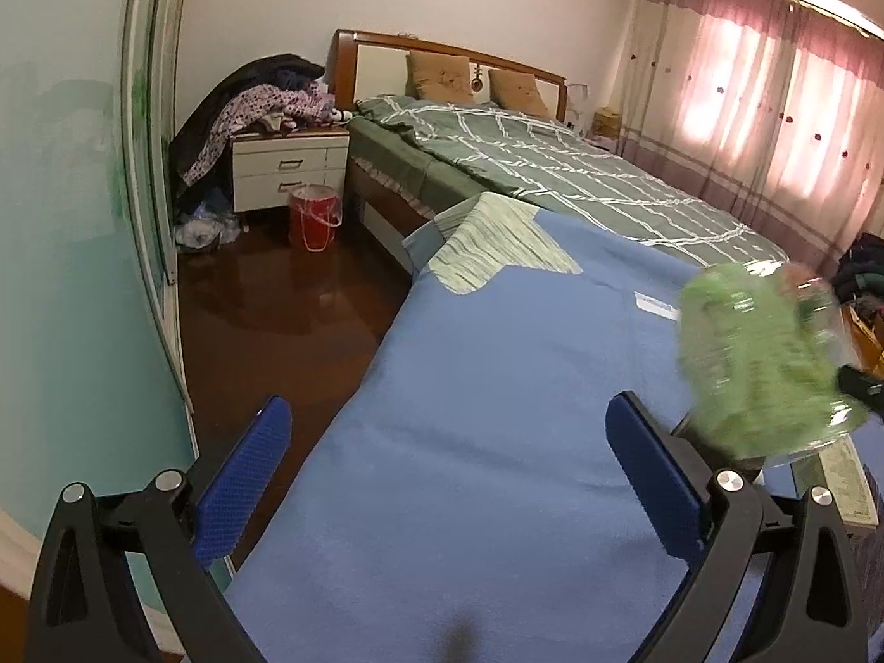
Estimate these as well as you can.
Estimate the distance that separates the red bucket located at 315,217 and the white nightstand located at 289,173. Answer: 27.8 centimeters.
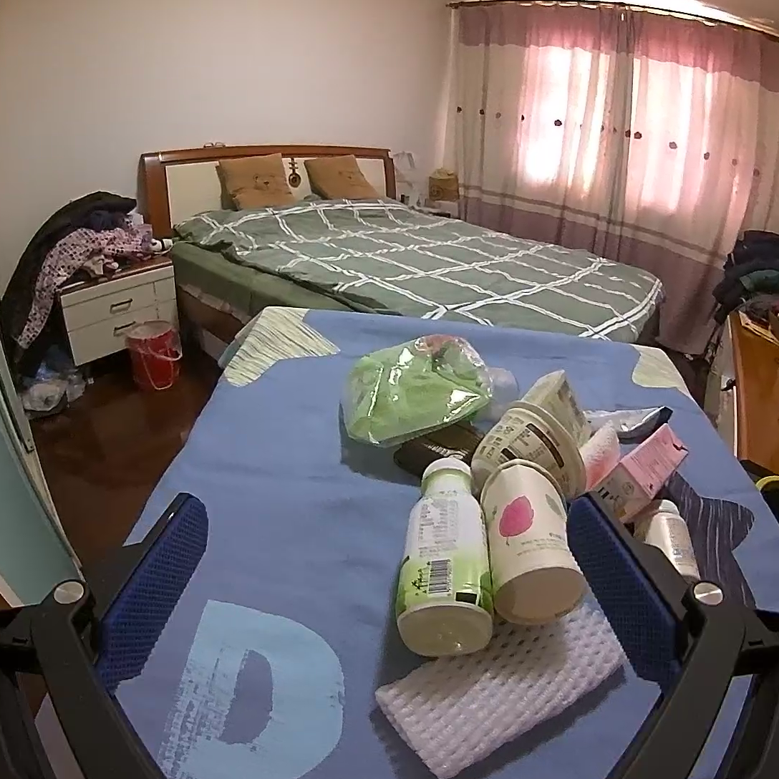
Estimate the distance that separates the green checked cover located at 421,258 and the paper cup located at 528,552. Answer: 174.3 centimeters.
